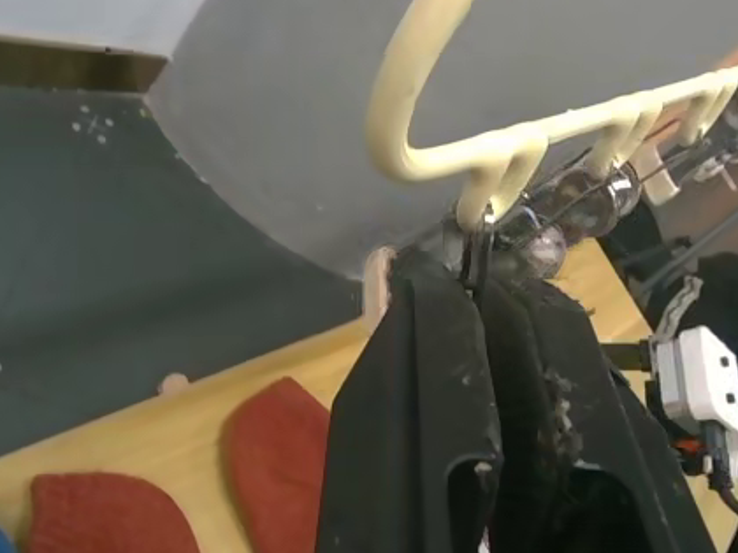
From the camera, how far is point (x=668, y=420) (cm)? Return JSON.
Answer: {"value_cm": 36.3}
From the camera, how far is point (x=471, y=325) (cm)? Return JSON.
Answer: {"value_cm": 7.5}
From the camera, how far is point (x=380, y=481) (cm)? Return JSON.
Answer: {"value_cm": 6.1}
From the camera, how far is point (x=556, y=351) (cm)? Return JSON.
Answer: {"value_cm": 7.3}
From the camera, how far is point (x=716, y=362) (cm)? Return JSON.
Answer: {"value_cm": 36.1}
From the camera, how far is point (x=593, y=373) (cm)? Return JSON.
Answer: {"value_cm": 7.0}
